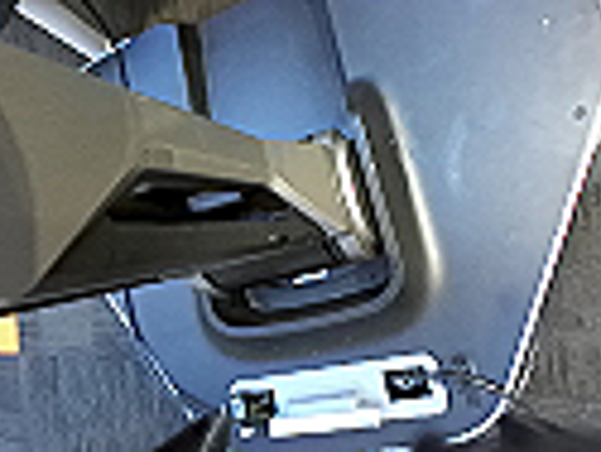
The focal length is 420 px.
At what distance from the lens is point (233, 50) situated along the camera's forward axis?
555mm

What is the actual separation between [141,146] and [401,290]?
0.302m

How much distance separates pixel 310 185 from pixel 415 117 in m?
0.164

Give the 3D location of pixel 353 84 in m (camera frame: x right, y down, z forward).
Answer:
(0.056, -0.150, 0.445)

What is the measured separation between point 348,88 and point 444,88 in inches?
3.82

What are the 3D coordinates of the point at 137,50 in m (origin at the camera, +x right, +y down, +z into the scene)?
(-0.222, -0.238, 0.567)

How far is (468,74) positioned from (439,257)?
178mm

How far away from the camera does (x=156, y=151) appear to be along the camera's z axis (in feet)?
0.584

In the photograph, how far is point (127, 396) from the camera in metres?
0.884

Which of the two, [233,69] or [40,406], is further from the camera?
[40,406]

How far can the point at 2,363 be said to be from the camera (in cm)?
104.3

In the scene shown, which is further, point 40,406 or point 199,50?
point 40,406

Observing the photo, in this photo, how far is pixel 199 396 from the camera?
480mm

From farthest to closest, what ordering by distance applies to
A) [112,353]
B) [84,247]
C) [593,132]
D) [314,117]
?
[112,353]
[314,117]
[593,132]
[84,247]

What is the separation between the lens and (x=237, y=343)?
1.514 feet

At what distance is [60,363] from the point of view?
0.949m

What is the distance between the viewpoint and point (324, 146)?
0.363 metres

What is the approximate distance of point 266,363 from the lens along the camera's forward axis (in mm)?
449

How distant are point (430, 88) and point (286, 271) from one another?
0.229m

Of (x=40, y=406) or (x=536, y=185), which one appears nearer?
(x=536, y=185)

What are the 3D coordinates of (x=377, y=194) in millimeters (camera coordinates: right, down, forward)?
(72, -29, 396)

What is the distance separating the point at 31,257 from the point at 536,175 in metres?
0.389

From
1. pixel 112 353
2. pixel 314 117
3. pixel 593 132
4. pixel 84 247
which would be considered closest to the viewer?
pixel 84 247
